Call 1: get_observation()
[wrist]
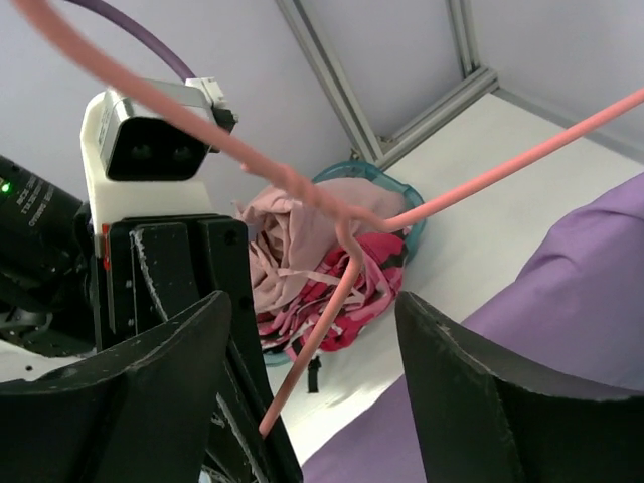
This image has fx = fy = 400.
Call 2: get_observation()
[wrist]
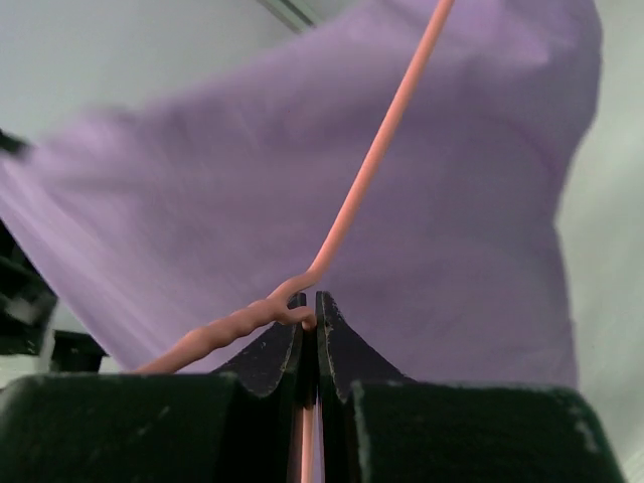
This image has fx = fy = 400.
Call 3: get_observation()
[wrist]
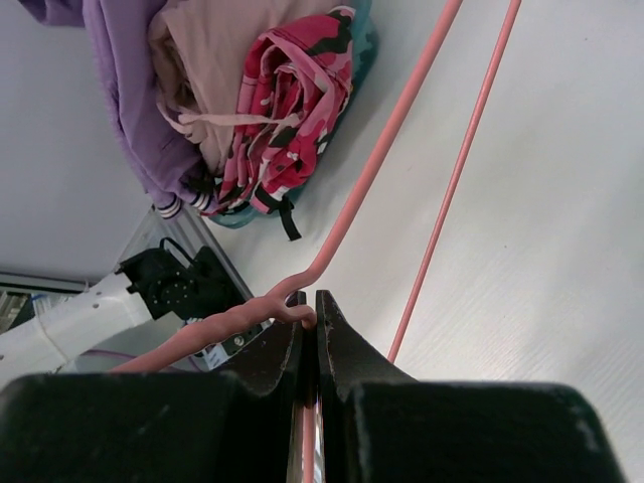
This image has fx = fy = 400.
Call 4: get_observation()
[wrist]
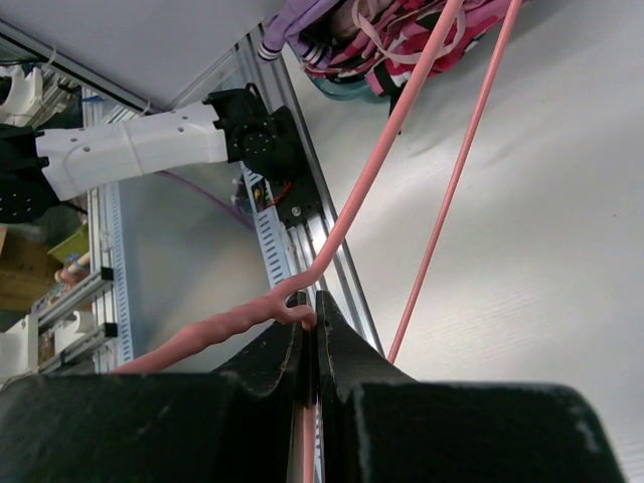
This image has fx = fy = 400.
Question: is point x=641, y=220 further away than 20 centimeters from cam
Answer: yes

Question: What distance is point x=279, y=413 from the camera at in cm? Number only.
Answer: 4.3

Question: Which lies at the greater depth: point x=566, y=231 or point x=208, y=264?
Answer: point x=208, y=264

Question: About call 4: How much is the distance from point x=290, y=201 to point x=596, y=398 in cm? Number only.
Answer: 42.2

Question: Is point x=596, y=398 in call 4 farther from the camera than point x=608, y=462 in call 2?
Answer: yes

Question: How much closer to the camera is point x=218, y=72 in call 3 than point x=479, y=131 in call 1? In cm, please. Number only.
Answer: 36.8

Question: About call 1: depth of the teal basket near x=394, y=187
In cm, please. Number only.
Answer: 64.7

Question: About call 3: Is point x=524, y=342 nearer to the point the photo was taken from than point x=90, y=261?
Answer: yes

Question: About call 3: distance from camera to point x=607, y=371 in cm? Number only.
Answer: 31.6

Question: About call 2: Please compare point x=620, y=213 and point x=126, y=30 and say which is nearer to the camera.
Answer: point x=620, y=213

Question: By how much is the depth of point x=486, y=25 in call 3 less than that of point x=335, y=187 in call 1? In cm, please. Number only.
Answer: 10.7

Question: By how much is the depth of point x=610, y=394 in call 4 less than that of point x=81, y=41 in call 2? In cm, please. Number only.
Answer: 20.2

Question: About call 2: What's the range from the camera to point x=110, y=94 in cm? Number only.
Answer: 58.7

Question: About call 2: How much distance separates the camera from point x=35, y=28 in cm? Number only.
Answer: 51.7

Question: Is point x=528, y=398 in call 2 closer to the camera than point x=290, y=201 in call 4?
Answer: yes

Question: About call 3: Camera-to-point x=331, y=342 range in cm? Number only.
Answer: 9.3

